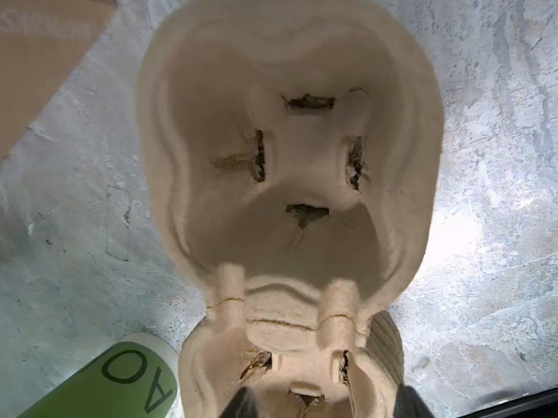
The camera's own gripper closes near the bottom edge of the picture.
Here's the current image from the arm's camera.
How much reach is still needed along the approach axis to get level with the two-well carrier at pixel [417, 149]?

It's 3.8 cm.

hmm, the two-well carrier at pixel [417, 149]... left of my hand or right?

Right.

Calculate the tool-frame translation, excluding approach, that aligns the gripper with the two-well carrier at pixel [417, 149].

It's 3.1 cm to the right and 6.1 cm up in the gripper's frame.

